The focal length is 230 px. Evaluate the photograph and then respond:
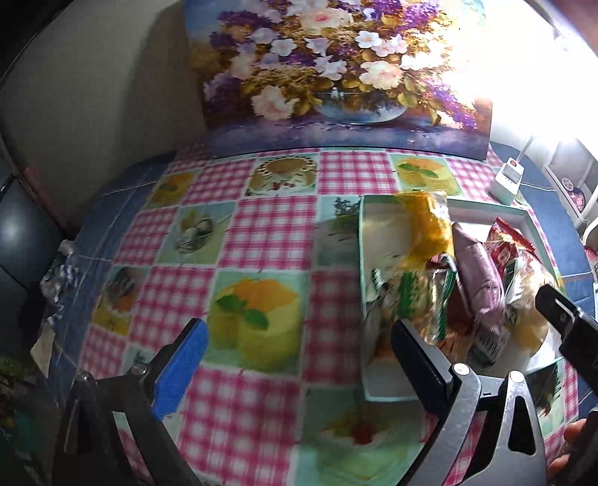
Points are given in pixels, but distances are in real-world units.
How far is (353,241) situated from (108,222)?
1.818 ft

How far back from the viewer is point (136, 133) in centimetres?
49.6

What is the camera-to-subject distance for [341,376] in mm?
194

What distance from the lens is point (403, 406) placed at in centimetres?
16.4

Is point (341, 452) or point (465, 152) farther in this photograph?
point (465, 152)

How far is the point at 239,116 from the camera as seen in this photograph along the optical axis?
0.381 meters

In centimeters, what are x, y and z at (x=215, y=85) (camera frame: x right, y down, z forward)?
(-16.2, -33.5, 33.5)

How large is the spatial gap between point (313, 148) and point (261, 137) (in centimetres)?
10.7

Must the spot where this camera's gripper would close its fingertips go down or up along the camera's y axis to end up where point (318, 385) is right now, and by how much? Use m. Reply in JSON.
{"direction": "down", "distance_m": 0.087}

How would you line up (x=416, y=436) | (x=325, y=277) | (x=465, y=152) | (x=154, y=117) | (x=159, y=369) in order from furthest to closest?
(x=154, y=117) > (x=465, y=152) > (x=325, y=277) > (x=416, y=436) > (x=159, y=369)

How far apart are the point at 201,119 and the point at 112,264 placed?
40.8 centimetres

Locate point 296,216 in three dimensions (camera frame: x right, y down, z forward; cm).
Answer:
(-0.1, -5.6, 31.4)

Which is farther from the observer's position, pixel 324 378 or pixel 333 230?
pixel 333 230

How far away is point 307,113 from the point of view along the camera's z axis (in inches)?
14.29

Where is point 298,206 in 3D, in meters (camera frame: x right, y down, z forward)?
(0.001, -0.072, 0.324)

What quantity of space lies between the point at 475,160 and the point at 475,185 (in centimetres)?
10.0

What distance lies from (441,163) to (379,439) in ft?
1.420

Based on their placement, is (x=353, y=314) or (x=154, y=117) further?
(x=154, y=117)

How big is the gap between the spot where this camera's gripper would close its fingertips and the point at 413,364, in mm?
71

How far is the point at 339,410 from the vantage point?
0.577 ft

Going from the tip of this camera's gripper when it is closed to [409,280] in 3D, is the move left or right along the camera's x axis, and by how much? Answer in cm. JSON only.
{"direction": "right", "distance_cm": 9.2}

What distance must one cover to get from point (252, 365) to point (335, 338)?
0.089 metres

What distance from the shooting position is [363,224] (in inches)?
11.15

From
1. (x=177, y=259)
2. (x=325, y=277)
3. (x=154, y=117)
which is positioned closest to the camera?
(x=325, y=277)

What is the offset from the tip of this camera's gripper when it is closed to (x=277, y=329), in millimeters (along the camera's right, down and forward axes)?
(-21, 41, 100)

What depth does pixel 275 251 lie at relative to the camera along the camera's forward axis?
28.6cm

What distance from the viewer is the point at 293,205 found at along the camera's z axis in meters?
0.326
